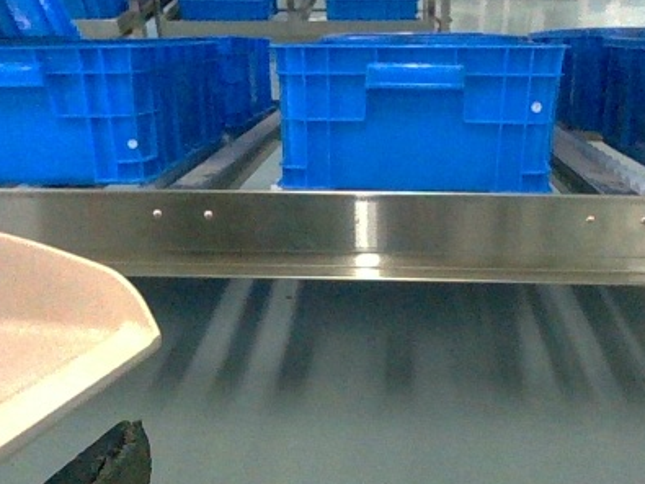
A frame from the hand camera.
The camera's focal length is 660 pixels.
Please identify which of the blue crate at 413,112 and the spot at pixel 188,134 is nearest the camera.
the blue crate at 413,112

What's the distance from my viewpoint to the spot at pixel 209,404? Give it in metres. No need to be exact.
0.99 metres

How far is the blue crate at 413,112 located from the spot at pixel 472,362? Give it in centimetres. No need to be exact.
48 centimetres

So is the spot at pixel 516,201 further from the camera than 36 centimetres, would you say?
yes

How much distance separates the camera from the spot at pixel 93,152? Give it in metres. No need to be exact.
0.83 metres

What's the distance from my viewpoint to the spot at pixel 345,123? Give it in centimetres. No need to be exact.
75 centimetres

